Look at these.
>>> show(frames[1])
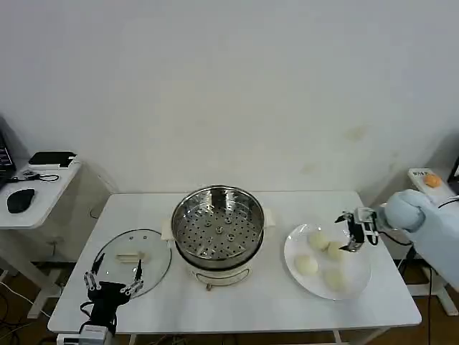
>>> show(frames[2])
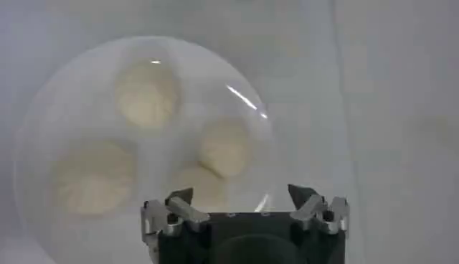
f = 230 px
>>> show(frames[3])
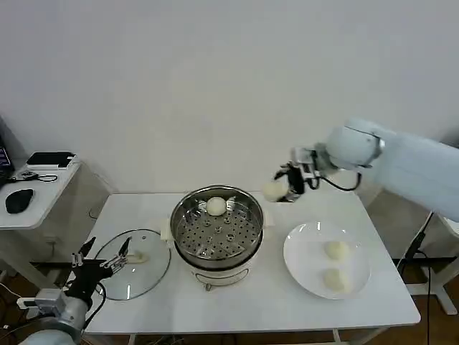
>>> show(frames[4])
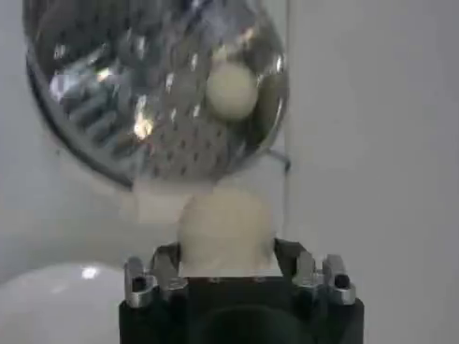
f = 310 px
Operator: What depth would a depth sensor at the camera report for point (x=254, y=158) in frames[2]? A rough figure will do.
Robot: Roughly 35 cm from the viewpoint.
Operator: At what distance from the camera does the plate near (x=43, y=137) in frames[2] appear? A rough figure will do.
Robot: It's about 24 cm away.
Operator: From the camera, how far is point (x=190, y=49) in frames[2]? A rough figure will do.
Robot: I'd say 32 cm.
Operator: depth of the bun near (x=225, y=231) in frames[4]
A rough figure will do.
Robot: The bun near (x=225, y=231) in frames[4] sits about 19 cm away.
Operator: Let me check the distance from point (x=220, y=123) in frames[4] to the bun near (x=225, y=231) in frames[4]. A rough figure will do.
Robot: roughly 25 cm
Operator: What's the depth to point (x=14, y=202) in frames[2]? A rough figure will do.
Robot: Somewhere near 24 cm.
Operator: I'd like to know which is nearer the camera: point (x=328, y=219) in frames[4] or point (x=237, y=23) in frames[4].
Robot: point (x=237, y=23) in frames[4]
